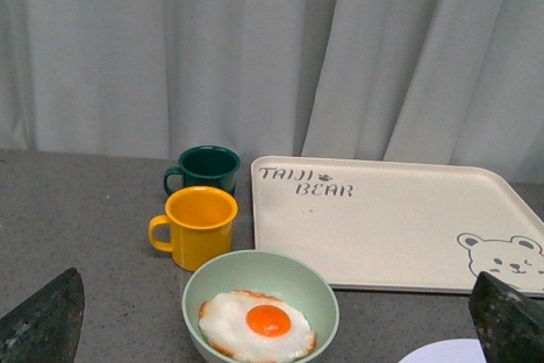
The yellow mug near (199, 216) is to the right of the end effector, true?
No
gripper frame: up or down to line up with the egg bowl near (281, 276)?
For pointing at the egg bowl near (281, 276), the required vertical shift in the gripper's own frame is down.
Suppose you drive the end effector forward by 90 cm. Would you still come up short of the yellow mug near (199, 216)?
No
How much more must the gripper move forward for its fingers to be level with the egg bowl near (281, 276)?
11 in along the approach axis.
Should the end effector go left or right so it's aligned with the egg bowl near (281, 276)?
Should be right.
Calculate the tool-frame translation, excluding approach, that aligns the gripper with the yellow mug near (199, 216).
Move 2 in to the left and 8 in down.
